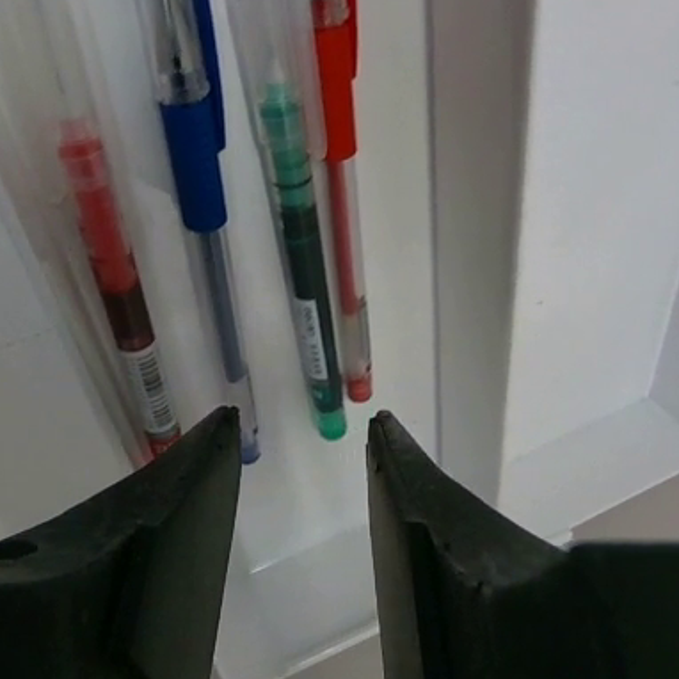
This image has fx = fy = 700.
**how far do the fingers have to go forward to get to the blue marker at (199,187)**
3.9 cm in the pointing direction.

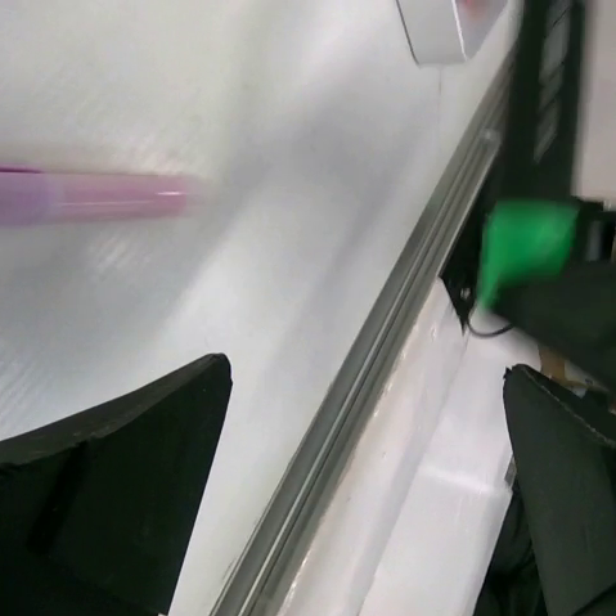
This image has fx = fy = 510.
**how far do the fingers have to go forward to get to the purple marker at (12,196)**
5.7 cm in the pointing direction.

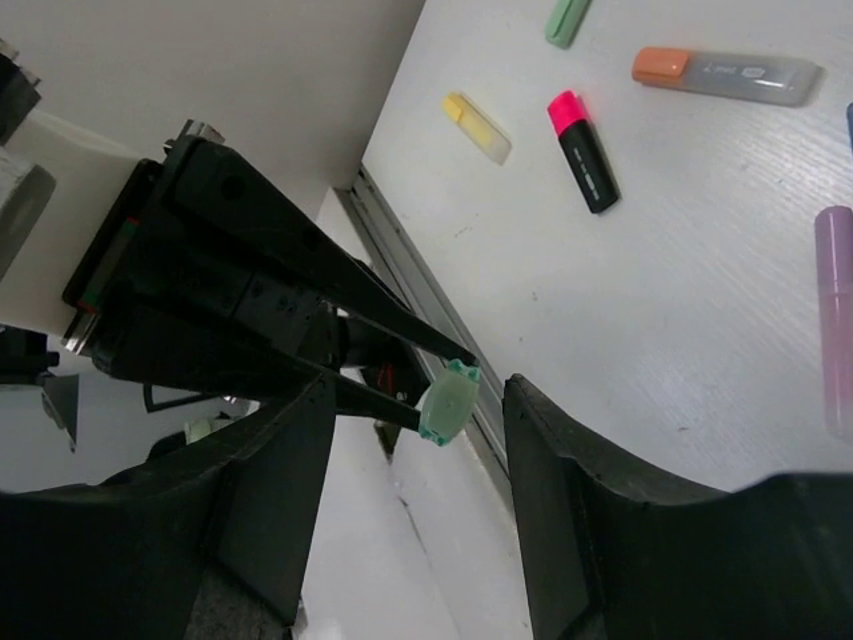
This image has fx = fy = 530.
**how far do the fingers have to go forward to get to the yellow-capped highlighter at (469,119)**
40.6 cm in the pointing direction.

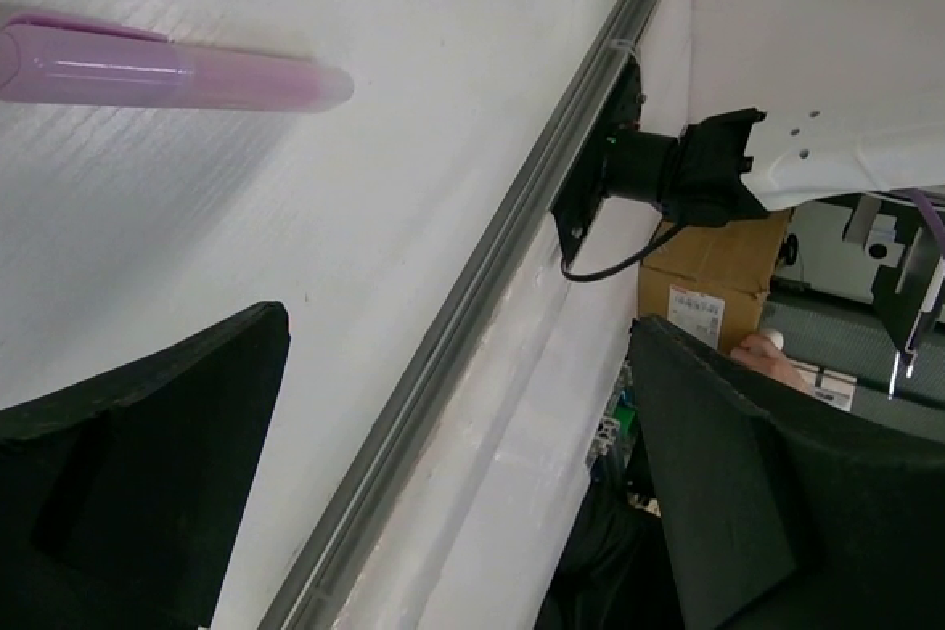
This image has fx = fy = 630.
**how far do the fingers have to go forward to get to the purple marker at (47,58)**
4.7 cm in the pointing direction.

